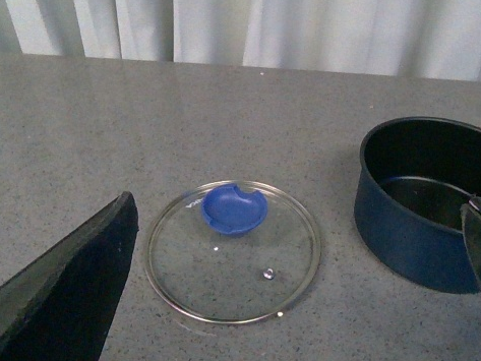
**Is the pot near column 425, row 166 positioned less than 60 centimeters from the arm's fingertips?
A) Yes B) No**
A) Yes

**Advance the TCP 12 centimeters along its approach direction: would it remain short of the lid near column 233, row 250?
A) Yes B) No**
A) Yes

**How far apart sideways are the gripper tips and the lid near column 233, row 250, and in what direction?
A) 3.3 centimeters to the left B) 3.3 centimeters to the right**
A) 3.3 centimeters to the left

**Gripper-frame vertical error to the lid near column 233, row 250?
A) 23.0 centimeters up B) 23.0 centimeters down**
B) 23.0 centimeters down

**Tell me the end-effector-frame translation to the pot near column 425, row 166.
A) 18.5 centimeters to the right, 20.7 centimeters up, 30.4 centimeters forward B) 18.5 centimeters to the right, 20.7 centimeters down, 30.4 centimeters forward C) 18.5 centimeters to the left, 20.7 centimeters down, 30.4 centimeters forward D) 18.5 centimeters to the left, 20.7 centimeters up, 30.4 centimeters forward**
B) 18.5 centimeters to the right, 20.7 centimeters down, 30.4 centimeters forward

